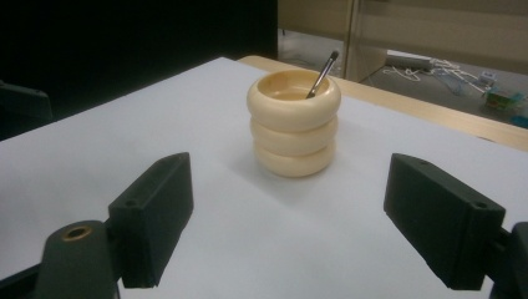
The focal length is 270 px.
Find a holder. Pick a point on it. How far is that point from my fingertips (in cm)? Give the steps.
Where the fingertips would meet: pixel (285, 165), depth ~ 11.2 cm
Holder: pixel (294, 125), depth ~ 27.0 cm
Forward = object depth - fingertip depth = 27.0 - 11.2 = 15.8 cm
Right of the fingertips ~ 2.2 cm
Down from the fingertips ~ -3.0 cm
Total distance = sqrt(forward**2 + right**2 + down**2) = sqrt(15.8**2 + 2.2**2 + (-3.0)**2) = 16.2 cm
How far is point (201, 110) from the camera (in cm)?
46.6
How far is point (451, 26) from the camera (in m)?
1.358
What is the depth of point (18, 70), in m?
0.798
